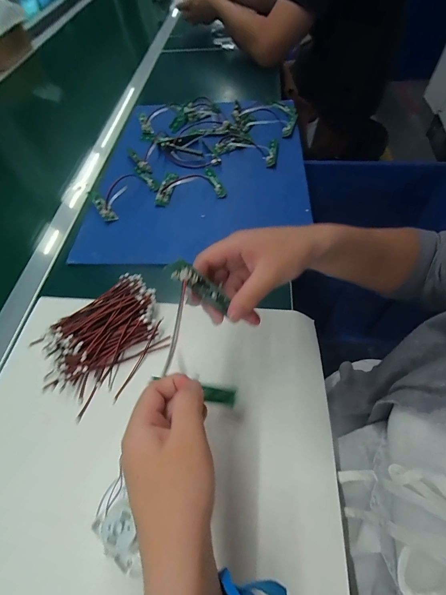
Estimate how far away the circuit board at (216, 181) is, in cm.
51.9
